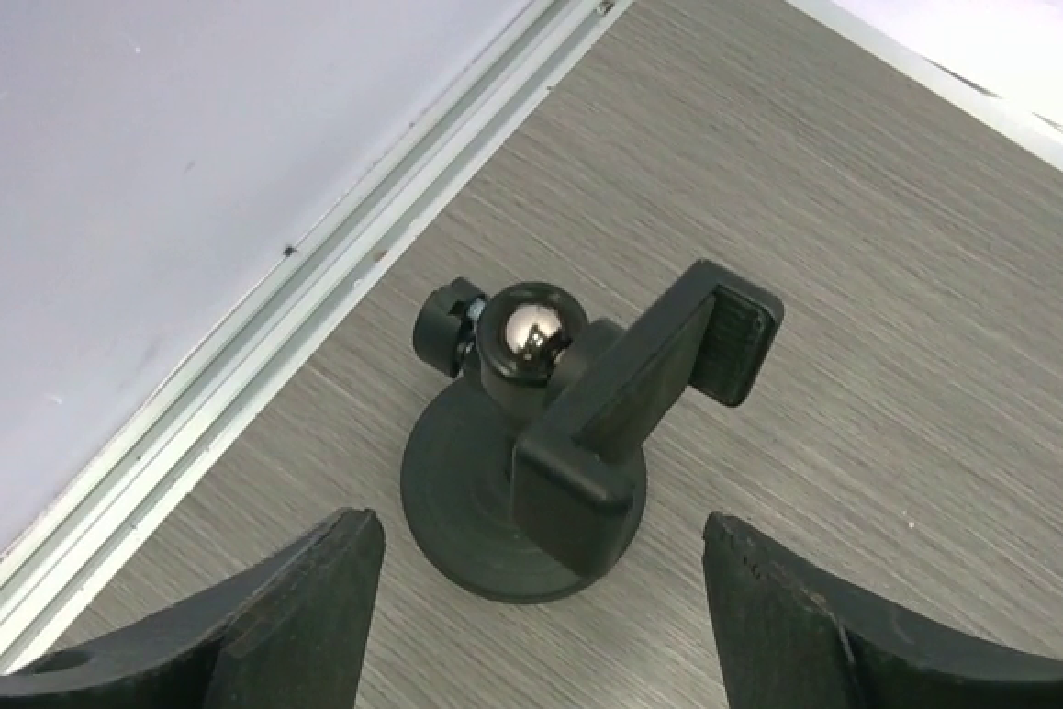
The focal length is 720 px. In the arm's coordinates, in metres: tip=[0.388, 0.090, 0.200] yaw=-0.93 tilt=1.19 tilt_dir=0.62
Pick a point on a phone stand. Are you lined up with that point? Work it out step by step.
Phone stand: at (520, 517)
Spot straight below the gripper: (540, 533)
Error right in the picture ≈ -0.004 m
Error up in the picture ≈ 0.003 m
Picture right, in the arm's axes = (cos(yaw), sin(yaw)) = (cos(-0.93), sin(-0.93)) = (0.598, -0.802)
Picture up, in the arm's axes = (-sin(yaw), cos(yaw)) = (0.802, 0.598)
Move = error right × picture right + error up × picture up = -0.004 × (0.598, -0.802) + 0.003 × (0.802, 0.598) = (0.000, 0.005) m
Goal = tip + move = (0.388, 0.090) + (0.000, 0.005) = (0.388, 0.095) m
Distance to move = √(0.000² + 0.005²) = 0.005 m
Lined up (within 0.02 m)? 0.005 < 0.02, so yes
